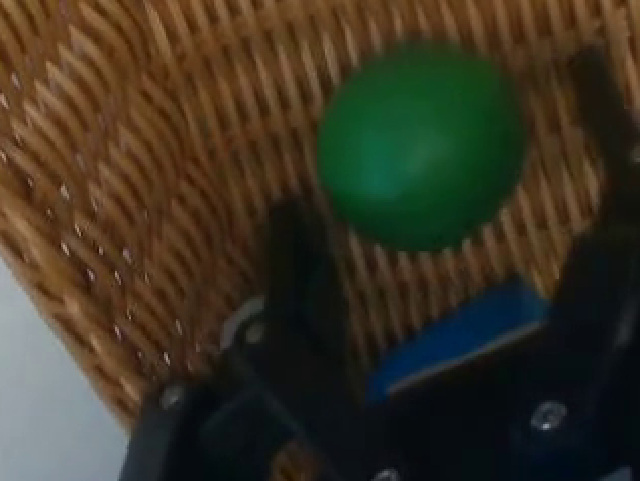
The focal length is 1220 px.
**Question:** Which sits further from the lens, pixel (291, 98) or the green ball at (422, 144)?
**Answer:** Pixel (291, 98)

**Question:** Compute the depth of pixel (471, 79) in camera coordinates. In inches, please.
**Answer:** 9.8 in

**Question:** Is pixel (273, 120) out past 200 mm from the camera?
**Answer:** Yes

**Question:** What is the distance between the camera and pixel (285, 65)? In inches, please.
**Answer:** 11.2 in

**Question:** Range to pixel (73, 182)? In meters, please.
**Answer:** 0.261 m

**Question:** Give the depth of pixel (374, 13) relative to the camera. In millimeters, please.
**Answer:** 278 mm

